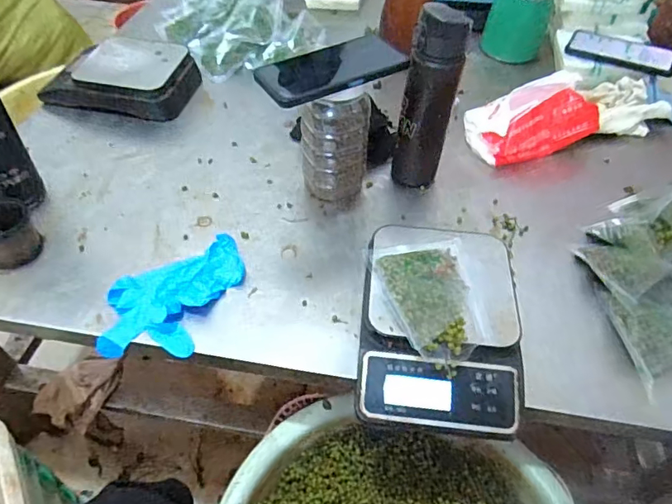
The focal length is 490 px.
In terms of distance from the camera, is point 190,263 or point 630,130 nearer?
point 190,263

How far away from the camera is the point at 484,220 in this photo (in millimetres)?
637

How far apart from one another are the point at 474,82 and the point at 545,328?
50.9cm

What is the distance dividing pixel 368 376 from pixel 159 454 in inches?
23.14

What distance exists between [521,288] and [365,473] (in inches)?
10.92

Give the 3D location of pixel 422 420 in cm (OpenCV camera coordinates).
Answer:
(7.8, 15.2, 44.6)

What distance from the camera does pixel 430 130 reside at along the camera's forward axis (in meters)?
0.621

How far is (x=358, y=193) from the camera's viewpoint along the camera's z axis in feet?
2.160

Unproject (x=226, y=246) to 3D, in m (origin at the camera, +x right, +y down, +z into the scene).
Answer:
(-0.129, -0.006, 0.582)

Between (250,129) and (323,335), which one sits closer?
(323,335)

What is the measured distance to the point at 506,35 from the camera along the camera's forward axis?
2.980 feet

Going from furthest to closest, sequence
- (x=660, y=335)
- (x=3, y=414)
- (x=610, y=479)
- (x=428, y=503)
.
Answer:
(x=3, y=414) → (x=610, y=479) → (x=428, y=503) → (x=660, y=335)

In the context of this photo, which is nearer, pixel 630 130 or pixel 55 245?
pixel 55 245

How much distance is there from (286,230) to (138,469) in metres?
0.544

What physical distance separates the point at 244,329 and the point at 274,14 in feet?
2.077

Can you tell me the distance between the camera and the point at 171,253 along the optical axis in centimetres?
58.2

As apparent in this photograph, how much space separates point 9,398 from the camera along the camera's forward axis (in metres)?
0.818

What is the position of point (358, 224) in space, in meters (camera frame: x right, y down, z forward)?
(0.028, -0.035, 0.622)

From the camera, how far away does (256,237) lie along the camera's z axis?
603 millimetres

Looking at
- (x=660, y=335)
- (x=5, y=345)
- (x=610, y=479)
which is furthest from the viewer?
(x=5, y=345)

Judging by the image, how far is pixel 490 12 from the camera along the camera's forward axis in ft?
2.989

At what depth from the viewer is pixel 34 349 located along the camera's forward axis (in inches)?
30.12

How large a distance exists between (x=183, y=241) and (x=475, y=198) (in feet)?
1.262
